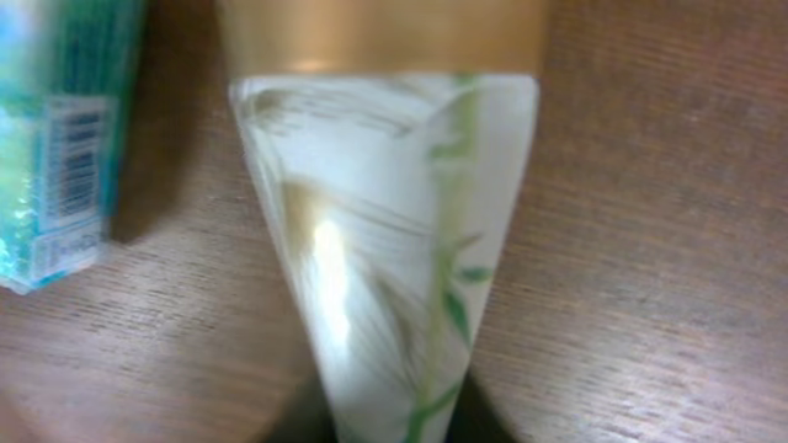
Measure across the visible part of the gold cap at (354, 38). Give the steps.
Physical size ≈ 7.5 cm
Opposite edges: (225, 38), (542, 38)
Apparent size = 542 − 225 = 317 px
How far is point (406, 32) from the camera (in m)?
0.08
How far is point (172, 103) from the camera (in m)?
0.11
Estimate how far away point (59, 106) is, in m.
0.09
